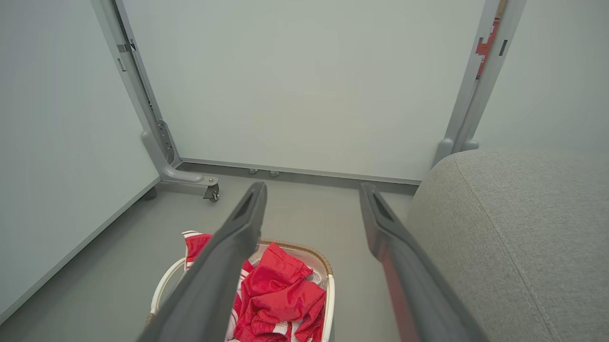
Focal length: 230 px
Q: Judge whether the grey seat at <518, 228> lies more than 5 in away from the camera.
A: Yes
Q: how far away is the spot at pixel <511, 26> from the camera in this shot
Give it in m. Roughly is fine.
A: Depth: 0.53 m.
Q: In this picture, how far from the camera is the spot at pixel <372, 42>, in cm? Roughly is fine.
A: Approximately 61 cm.
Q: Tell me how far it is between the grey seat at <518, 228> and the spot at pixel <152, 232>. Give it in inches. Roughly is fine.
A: ~36 in
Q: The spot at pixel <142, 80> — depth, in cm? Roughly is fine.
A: 79 cm.
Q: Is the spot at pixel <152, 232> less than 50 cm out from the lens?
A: No
